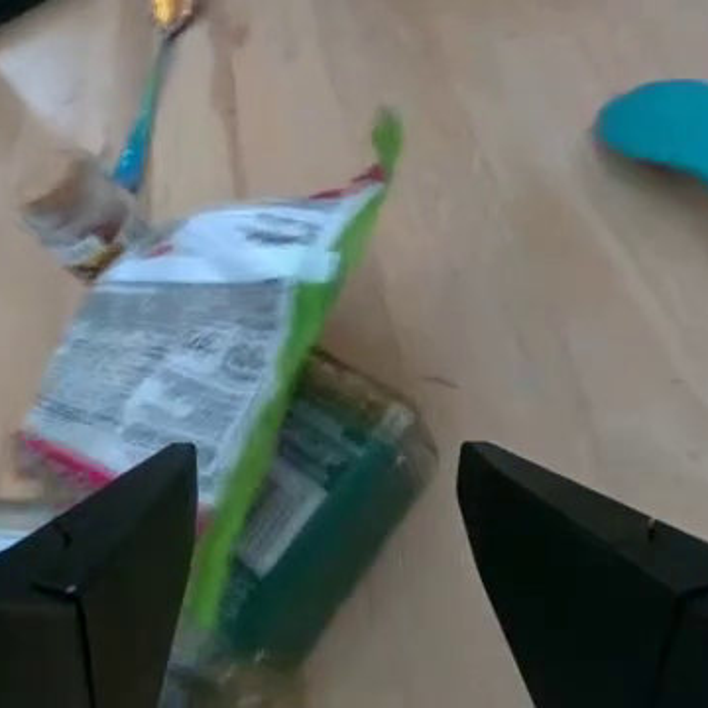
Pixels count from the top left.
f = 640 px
Relative to the end effector, the teal spoon @ 675,124 falls on the right.
Along the gripper's pointing direction, the teal spoon @ 675,124 lies ahead of the fingertips by 0.112 m.
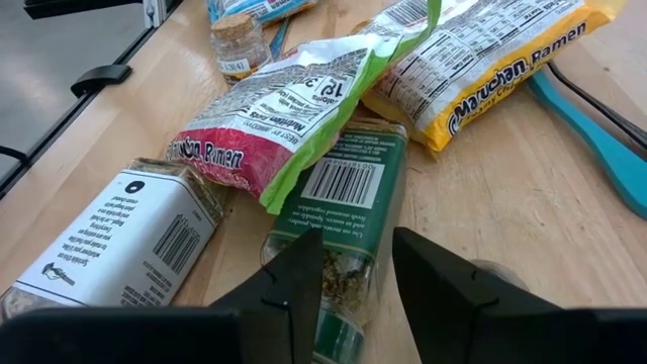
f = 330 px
Relative to the end effector, the yellow Maruchan ramen packet @ 495,39 falls on the right.
Along the gripper's pointing direction, the green-edged snack bag @ 264,131 lies ahead of the fingertips by 0.021 m.
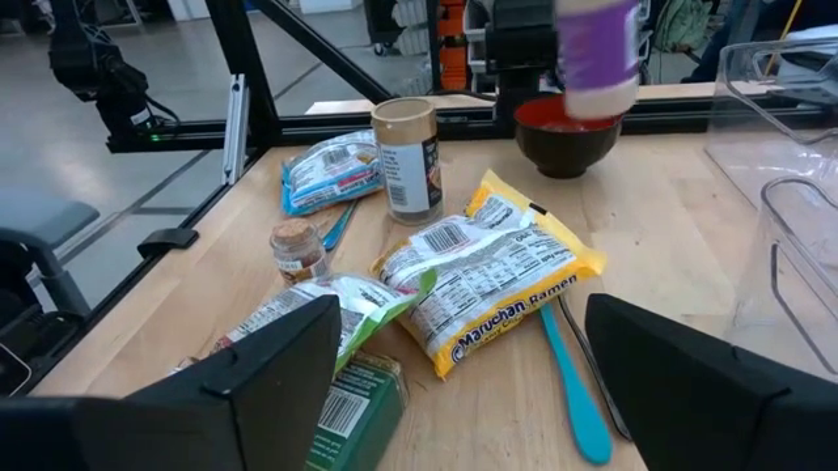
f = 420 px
Relative to the end effector, the pale purple label falls on the right.
Along the gripper's pointing direction, the teal utensil @ 592,437 lies ahead of the fingertips by 0.084 m.
